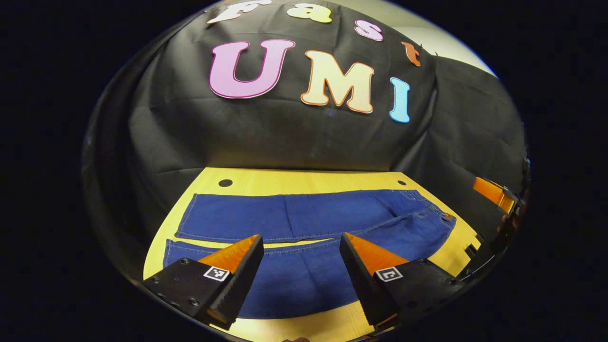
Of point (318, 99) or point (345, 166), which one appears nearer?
point (318, 99)

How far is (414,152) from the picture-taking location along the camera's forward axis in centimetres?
68.4

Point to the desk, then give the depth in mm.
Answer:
(304, 176), 620 mm

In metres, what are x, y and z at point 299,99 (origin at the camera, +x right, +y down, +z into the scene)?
(-0.017, -0.304, 0.480)

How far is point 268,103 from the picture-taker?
1.537 feet

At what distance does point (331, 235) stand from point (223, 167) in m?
0.525

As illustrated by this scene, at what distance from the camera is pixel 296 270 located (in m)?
0.230

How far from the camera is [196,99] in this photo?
0.392m

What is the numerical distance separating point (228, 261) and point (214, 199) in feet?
1.281

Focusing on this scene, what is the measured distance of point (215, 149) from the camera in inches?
20.70

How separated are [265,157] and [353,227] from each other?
43.4 cm

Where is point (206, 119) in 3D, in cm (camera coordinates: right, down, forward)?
(-36.6, -23.3, 44.7)

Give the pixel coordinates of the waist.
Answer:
(440,223)

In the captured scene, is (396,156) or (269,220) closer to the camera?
(269,220)

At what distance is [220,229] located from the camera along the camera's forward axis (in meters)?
0.306

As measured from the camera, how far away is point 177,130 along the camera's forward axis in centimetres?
43.0

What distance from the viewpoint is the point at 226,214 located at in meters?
0.360

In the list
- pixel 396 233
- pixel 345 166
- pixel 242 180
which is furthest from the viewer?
pixel 345 166

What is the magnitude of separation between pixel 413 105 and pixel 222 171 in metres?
1.019

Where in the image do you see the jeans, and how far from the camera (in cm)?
(304, 223), 36.5 cm
